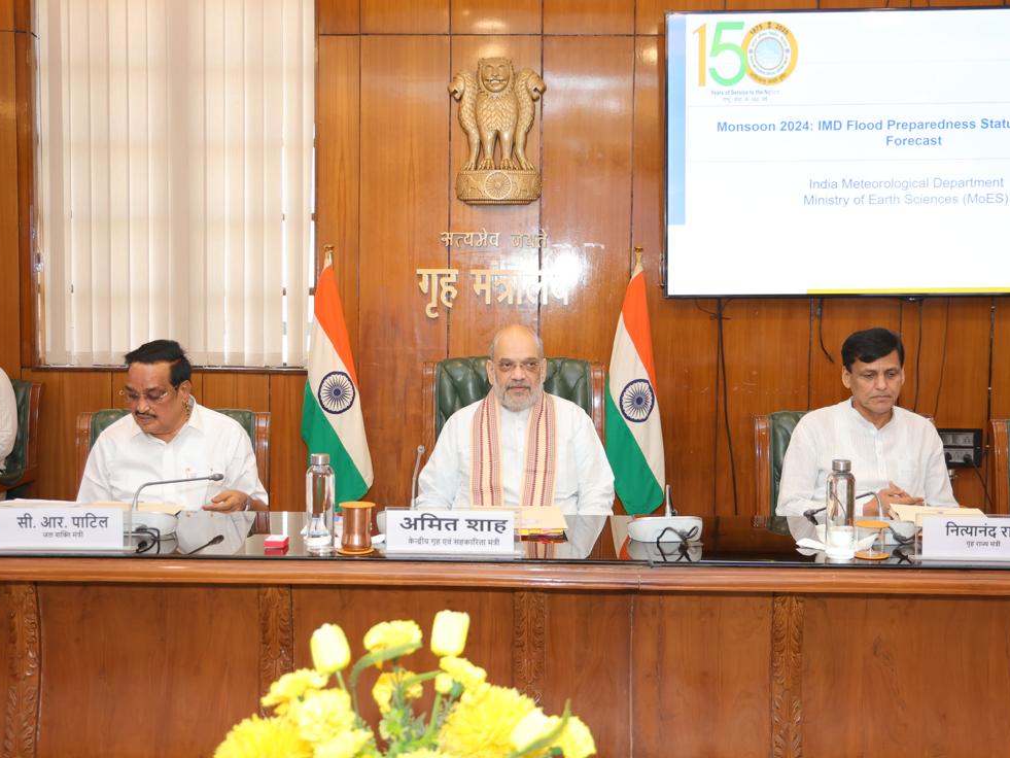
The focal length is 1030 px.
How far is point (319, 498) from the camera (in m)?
2.39
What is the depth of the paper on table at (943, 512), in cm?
256.6
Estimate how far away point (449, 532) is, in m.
2.23
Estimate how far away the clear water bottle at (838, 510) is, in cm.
232.0
